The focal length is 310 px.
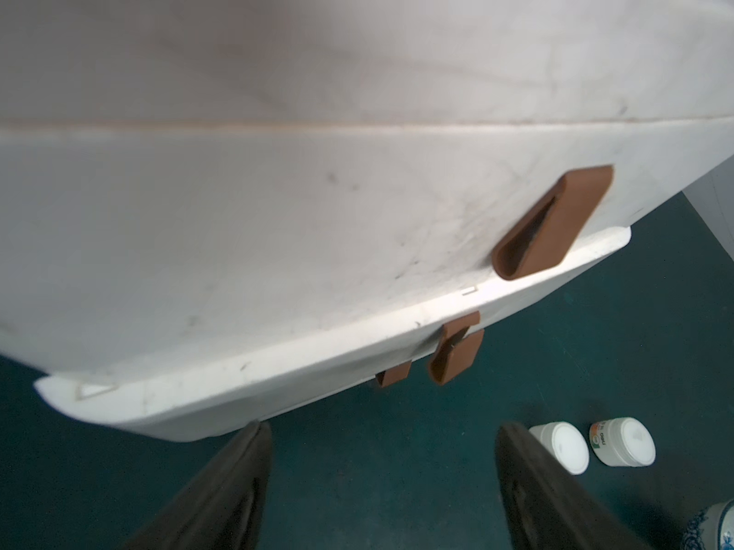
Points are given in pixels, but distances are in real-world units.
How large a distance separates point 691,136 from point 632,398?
0.312m

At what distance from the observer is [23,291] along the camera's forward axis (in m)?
0.053

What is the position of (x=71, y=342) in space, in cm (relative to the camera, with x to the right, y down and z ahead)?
(-6.1, 1.3, 6.7)

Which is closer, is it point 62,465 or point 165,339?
point 165,339

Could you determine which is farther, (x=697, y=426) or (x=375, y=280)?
(x=697, y=426)

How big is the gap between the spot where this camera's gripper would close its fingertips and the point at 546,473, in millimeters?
45

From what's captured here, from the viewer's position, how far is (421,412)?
0.246 metres

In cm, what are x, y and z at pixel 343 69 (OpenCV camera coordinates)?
(-0.3, -2.6, 4.1)

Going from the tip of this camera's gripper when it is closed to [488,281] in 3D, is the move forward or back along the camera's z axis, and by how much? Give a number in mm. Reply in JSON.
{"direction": "forward", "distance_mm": 34}

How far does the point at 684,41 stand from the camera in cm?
5.5

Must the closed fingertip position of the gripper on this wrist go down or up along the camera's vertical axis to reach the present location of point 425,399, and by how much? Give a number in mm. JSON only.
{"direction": "down", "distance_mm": 47}

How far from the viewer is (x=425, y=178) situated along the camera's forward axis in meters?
0.059

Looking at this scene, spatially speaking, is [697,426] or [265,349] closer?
[265,349]

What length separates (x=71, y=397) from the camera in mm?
83

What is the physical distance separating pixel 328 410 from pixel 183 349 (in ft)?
0.550

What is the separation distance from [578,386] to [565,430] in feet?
0.260

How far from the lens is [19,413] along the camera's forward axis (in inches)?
7.75

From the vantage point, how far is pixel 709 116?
0.262 ft

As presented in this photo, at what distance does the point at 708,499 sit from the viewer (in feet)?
0.874

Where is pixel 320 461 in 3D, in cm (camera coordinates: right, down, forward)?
(-3.1, 12.0, 21.7)

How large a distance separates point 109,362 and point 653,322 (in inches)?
19.45

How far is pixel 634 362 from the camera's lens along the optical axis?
1.045ft

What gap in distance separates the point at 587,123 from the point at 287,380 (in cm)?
11.0

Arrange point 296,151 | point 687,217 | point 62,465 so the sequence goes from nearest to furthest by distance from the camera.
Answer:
1. point 296,151
2. point 62,465
3. point 687,217

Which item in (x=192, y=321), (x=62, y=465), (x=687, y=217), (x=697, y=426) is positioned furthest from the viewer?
(x=687, y=217)

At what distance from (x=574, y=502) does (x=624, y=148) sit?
0.081 metres

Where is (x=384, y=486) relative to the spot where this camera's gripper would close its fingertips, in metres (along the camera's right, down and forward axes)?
(0.007, 0.090, 0.122)
